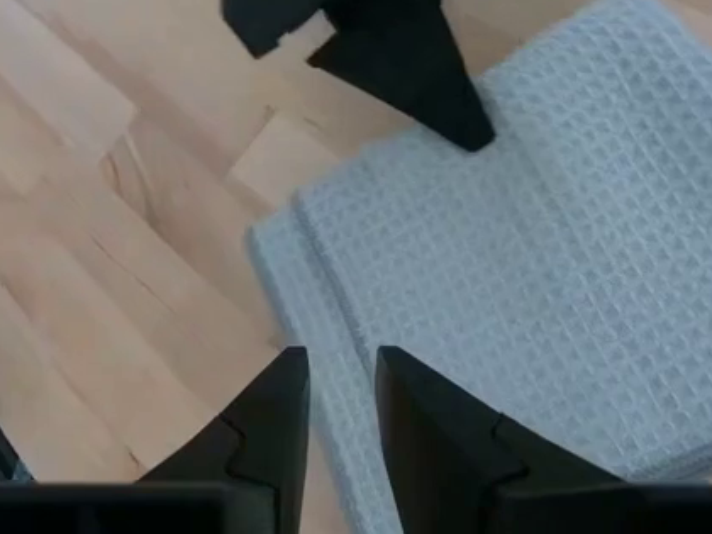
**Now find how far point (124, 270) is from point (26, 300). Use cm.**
7.2cm.

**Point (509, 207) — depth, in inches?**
9.7in.

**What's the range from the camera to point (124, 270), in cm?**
29.5cm.

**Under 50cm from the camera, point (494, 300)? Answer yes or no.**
Yes.

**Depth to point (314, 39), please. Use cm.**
29.3cm.

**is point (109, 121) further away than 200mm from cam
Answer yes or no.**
Yes.

